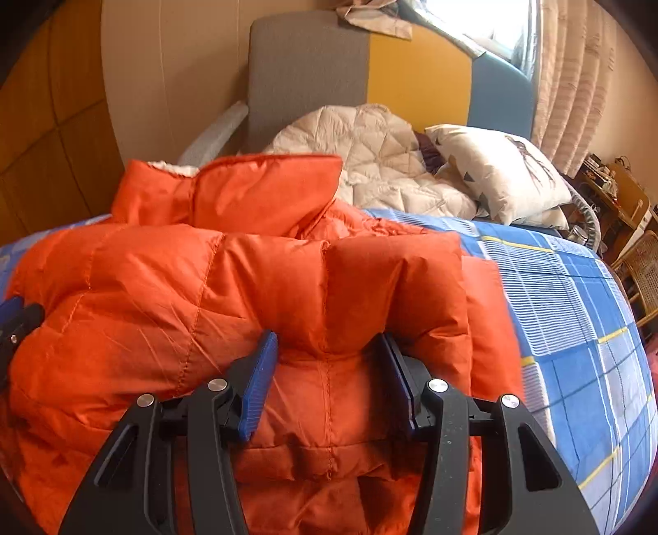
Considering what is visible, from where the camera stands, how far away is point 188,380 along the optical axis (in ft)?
0.291

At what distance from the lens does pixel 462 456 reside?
0.146ft

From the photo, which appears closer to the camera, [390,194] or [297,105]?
[390,194]

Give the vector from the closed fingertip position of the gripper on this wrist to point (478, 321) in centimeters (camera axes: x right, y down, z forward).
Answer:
(8.8, -0.9, 0.3)

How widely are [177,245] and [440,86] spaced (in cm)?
90.1

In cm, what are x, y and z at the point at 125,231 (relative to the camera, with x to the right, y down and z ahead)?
(-12.3, -2.6, 11.4)

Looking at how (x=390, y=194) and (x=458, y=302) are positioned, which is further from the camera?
(x=390, y=194)

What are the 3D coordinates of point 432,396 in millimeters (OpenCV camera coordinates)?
(32, 38, 68)

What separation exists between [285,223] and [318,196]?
1.52 inches

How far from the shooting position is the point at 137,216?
0.552 feet

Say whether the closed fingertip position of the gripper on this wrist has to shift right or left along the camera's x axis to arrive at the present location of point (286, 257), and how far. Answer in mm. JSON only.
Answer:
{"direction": "left", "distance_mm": 21}

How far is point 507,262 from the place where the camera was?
0.805 feet

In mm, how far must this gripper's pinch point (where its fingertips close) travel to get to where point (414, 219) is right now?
203

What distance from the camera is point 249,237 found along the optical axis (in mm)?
123

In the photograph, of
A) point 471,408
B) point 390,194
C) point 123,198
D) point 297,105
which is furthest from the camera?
point 297,105

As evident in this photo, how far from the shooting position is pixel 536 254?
0.263m

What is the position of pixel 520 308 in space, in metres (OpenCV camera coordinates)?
(0.194, 0.034, 0.205)

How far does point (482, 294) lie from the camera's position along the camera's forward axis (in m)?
0.147

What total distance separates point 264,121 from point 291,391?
31.75 inches

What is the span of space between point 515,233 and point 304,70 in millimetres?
721

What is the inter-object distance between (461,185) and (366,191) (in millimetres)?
262

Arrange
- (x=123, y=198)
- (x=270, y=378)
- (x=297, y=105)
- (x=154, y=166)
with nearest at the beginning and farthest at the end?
1. (x=270, y=378)
2. (x=123, y=198)
3. (x=154, y=166)
4. (x=297, y=105)

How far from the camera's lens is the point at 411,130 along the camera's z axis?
615mm

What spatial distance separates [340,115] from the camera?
54.5 cm

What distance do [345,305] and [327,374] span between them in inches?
1.21

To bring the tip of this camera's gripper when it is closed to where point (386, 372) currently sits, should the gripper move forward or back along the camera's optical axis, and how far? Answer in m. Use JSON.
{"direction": "back", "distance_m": 0.033}
